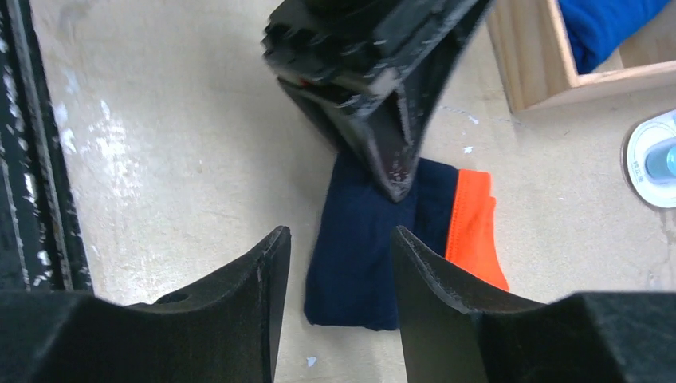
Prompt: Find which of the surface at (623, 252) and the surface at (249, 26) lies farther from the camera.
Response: the surface at (623, 252)

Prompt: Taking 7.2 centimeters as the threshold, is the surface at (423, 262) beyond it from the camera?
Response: yes

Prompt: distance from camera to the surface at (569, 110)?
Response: 25.6 centimeters

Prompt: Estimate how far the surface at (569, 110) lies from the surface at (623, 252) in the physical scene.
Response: 11.4 centimeters

